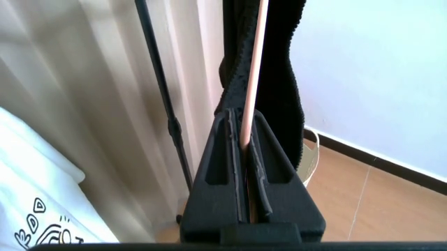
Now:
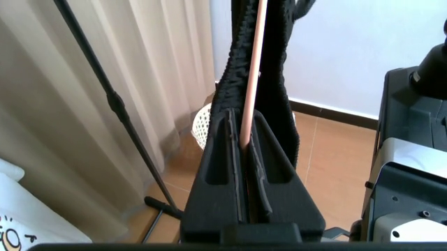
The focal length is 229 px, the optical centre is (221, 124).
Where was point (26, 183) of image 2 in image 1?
[84, 186]
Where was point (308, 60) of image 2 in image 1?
[368, 105]
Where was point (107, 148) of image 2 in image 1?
[154, 163]
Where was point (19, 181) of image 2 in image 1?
[79, 184]
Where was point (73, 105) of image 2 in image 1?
[135, 121]
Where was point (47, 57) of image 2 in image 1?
[123, 78]
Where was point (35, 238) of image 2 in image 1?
[82, 240]
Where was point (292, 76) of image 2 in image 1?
[344, 118]
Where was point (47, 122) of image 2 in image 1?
[111, 133]
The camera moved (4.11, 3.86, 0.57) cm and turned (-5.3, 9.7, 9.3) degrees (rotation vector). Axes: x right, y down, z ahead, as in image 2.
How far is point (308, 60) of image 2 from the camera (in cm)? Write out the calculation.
In image 1: (368, 105)
Lens distortion: small
With the camera's turn undone = (368, 105) rotated by (5.3, -9.7, -9.3) degrees = (314, 67)
Shift in y = 67 - 60 = 7 px, too small to triangulate
Depth ≈ 131.7 cm
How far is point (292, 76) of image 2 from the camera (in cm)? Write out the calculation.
In image 1: (344, 118)
Lens distortion: small
With the camera's turn undone = (344, 118) rotated by (5.3, -9.7, -9.3) degrees = (295, 82)
Shift in y = 82 - 76 = 6 px, too small to triangulate
Depth ≈ 143.7 cm
